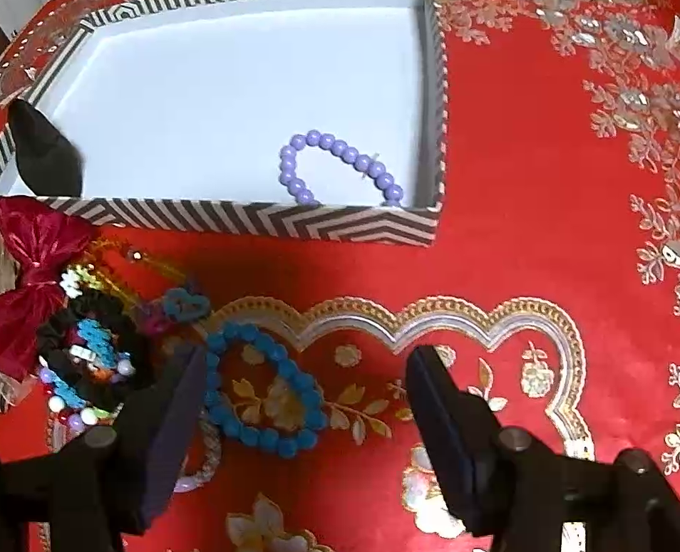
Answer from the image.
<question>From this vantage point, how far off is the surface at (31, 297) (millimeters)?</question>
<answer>The distance between the lens and the surface at (31, 297) is 203mm.</answer>
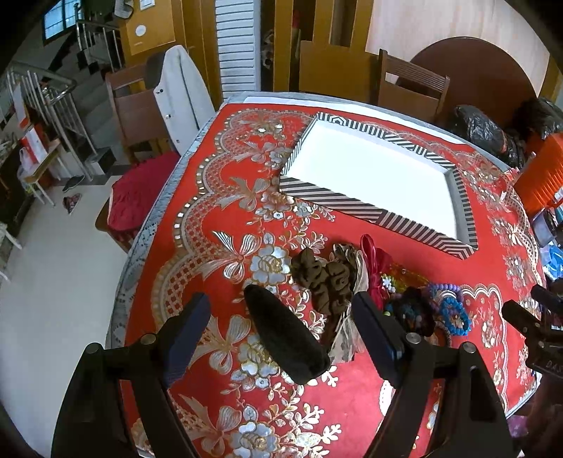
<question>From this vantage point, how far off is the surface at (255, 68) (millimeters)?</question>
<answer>The distance between the lens and the surface at (255, 68) is 832mm.</answer>
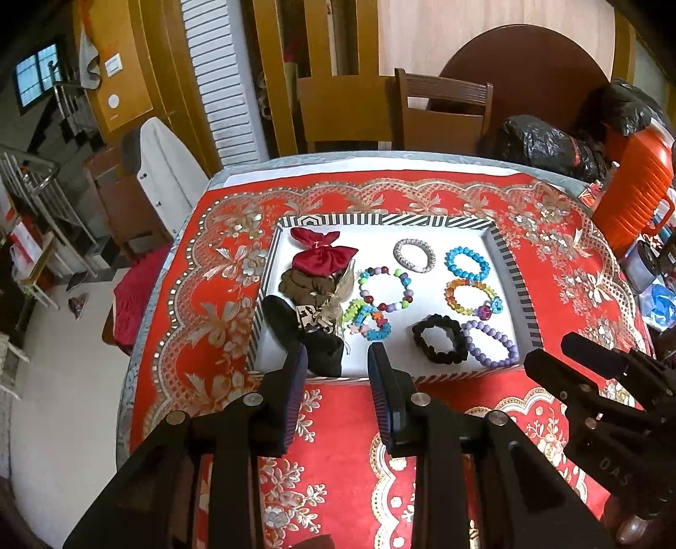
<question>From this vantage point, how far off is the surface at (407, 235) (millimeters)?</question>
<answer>The distance between the lens and the surface at (407, 235) is 367mm.</answer>
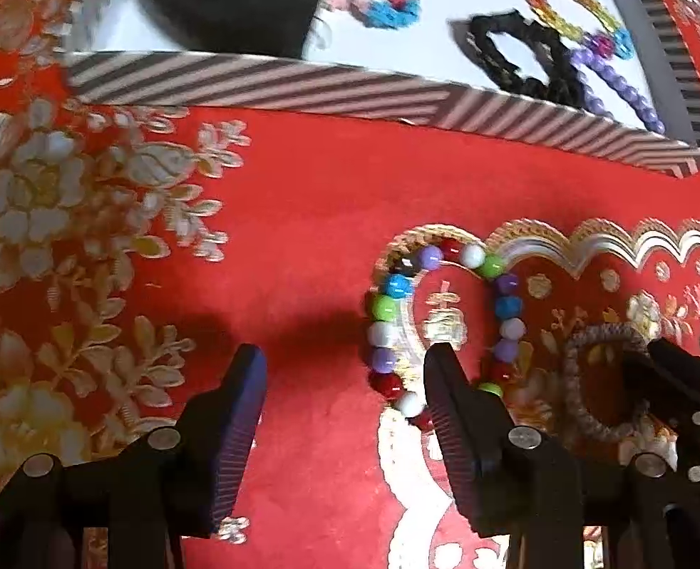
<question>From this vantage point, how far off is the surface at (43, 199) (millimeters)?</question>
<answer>The distance between the lens and the surface at (43, 199) is 138mm.</answer>
